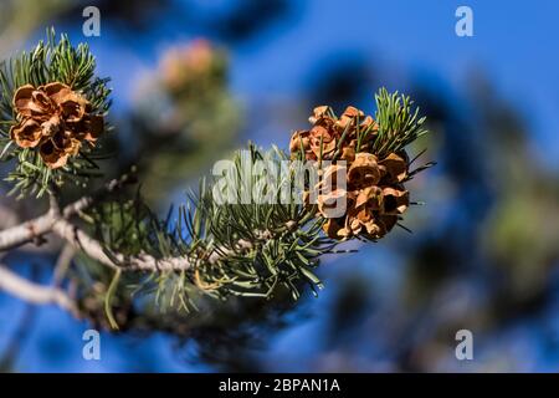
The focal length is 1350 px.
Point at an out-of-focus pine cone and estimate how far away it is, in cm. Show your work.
Location: (54, 122)
Edges: (14, 105), (96, 139)
Span in the image = √((96 − 14)² + (139 − 105)²) = 89 px
Real span ≈ 4.4 cm
Depth = focal length × real span / span in the image = 1350 × 4.4 / 89 = 66.7 cm
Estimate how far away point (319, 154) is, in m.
0.619
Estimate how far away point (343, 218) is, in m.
0.635
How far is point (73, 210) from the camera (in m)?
0.743
